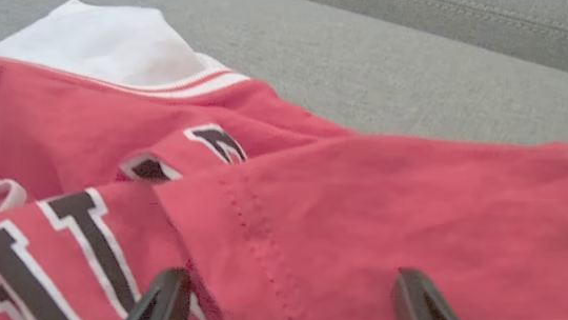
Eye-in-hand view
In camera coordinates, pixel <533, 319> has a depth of 12 centimetres.
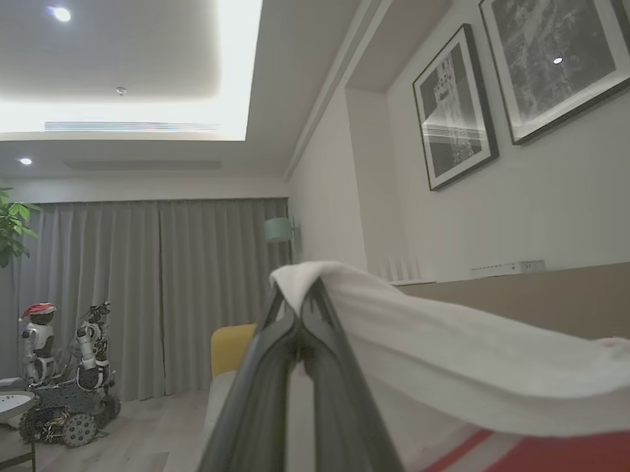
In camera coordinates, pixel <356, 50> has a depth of 193 centimetres.
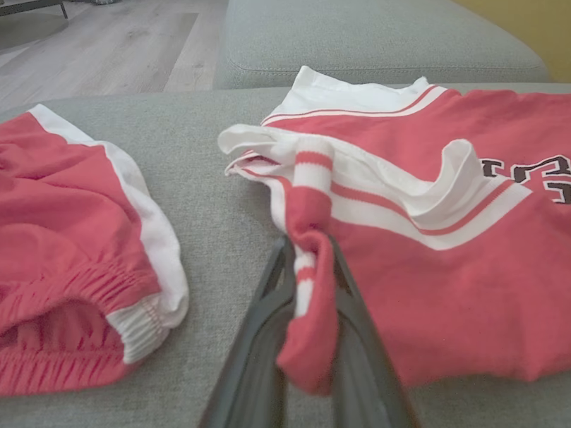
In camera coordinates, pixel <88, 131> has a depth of 29 centimetres.
